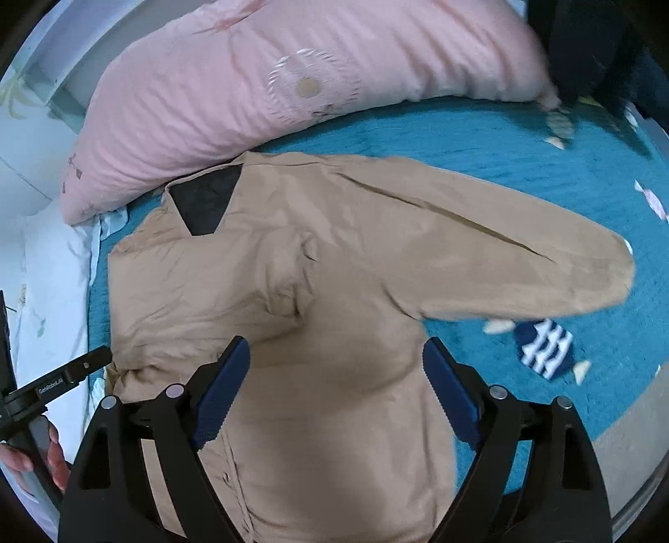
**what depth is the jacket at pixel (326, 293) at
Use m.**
0.259 m

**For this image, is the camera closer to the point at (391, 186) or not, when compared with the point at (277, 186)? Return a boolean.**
true

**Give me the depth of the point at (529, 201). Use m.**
0.248 m

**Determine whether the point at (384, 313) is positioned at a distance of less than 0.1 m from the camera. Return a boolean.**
false

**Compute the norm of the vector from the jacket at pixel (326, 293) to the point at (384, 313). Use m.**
0.061 m

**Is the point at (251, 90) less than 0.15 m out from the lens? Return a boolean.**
false

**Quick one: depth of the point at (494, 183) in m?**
0.262 m

